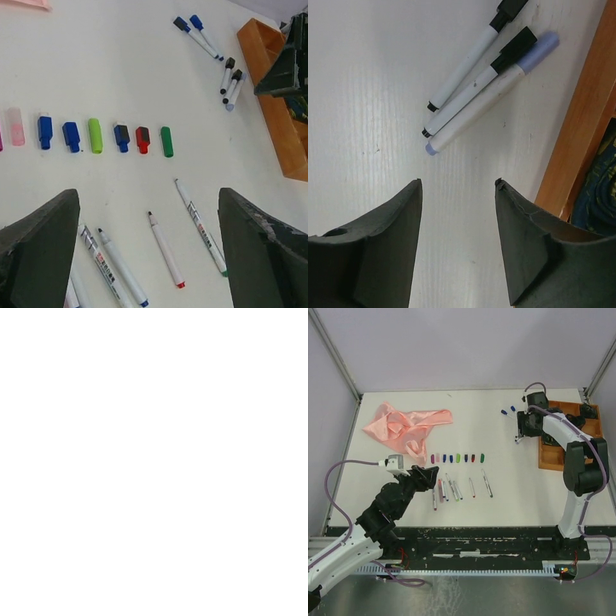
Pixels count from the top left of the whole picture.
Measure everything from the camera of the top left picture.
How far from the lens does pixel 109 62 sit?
1.506ft

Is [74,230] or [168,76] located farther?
[168,76]

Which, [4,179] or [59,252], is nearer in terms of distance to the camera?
[59,252]

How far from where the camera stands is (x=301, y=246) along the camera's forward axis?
8.3 cm

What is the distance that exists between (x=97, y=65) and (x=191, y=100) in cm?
15.8

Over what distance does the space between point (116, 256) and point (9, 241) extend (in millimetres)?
249

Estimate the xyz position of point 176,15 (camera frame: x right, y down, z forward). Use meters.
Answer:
(0.041, -0.258, 0.619)

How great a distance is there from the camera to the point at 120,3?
53.9cm

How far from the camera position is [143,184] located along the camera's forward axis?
0.392 meters

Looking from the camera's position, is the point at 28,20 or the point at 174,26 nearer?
the point at 28,20

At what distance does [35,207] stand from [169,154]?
18.5 centimetres

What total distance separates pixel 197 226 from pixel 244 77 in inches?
13.60

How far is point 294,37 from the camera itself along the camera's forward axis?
44.7 centimetres

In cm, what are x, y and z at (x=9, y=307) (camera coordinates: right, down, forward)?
(-3.3, 3.5, 7.6)

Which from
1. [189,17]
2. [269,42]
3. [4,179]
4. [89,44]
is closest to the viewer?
[4,179]

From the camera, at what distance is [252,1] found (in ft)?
2.672

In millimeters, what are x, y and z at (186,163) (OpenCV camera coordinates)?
(43, 13, 448)

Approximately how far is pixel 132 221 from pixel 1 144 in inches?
6.06

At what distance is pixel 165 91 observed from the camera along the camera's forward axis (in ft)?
1.625

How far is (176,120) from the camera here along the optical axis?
479 millimetres

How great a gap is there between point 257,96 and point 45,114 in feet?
1.392

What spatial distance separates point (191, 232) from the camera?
15.65 inches

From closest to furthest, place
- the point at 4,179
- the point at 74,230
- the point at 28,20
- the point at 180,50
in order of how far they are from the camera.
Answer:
the point at 74,230
the point at 4,179
the point at 28,20
the point at 180,50
